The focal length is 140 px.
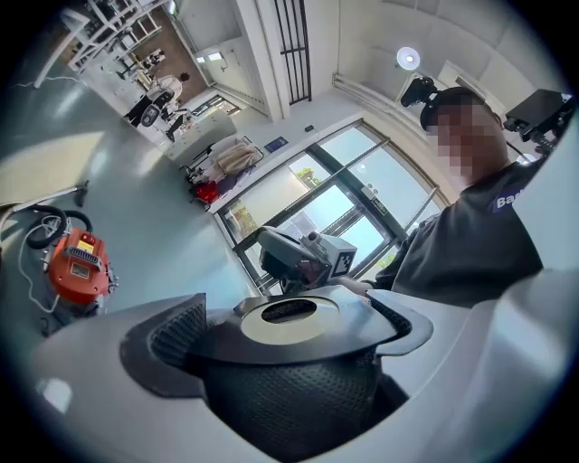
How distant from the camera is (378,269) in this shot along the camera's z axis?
6.614ft

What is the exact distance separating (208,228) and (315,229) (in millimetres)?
1813

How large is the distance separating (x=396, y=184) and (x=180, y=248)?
370.9 cm

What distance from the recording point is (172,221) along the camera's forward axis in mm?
1318

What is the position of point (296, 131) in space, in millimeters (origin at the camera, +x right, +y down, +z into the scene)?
(150, -2126, 2571)

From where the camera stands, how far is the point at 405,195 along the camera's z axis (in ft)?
7.313

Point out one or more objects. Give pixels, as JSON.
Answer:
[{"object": "collar", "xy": [288, 319]}]

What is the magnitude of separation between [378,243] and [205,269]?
2626mm

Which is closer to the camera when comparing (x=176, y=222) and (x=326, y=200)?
(x=176, y=222)

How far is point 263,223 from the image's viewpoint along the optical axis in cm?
251.1

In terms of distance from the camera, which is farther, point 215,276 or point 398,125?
point 398,125

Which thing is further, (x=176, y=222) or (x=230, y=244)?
(x=230, y=244)

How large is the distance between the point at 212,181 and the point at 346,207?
246.5 centimetres

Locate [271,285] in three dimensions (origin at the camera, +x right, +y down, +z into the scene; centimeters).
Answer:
(-29.9, 95.2, 222.7)

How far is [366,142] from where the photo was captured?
8.669 ft

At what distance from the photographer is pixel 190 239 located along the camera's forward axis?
146.7 cm

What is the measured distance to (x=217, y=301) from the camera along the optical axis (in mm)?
1229

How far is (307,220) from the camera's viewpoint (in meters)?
2.401
